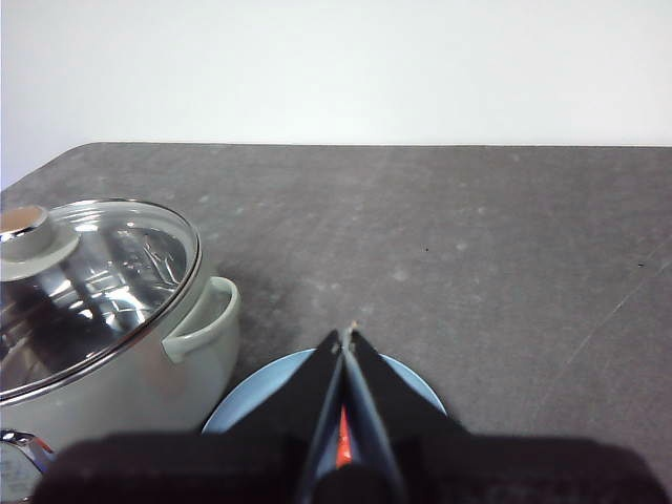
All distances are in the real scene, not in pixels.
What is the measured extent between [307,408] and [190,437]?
32 millimetres

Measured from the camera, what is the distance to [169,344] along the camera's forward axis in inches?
12.96

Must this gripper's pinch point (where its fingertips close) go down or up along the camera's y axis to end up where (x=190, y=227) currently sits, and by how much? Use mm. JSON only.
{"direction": "up", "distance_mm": 46}

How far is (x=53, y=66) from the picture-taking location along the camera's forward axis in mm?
903

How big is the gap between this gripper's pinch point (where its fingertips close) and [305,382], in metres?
0.04

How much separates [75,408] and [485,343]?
0.33m

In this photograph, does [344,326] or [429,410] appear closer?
[429,410]

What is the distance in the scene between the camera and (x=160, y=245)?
0.45m

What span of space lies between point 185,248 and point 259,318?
0.14 meters

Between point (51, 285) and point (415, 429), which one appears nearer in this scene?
point (415, 429)

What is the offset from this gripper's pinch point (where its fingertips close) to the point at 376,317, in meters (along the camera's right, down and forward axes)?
(0.033, 0.043, 0.354)

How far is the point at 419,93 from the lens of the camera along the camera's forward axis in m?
0.75

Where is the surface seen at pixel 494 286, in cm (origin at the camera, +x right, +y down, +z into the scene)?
(15.9, 3.8, 50.2)

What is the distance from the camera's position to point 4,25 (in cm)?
87.2

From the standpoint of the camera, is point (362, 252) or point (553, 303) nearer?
point (553, 303)

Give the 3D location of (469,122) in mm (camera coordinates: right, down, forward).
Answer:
(199, -204, 754)

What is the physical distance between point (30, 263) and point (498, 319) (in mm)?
398

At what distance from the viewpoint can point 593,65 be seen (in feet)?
2.15

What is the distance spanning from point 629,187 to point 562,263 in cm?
18.9

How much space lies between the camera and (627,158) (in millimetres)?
673

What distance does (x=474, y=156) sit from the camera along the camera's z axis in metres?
0.73

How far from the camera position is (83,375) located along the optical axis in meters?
0.30

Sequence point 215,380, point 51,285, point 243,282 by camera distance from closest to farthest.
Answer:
point 215,380
point 51,285
point 243,282

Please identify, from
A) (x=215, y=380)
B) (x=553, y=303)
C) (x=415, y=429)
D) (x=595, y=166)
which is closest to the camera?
(x=415, y=429)

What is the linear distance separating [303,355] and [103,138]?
0.79 metres

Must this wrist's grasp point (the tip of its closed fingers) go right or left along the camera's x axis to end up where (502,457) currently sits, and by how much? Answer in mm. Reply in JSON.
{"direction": "right", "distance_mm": 18}

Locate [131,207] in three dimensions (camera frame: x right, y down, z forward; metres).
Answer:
(-0.202, -0.041, 0.451)
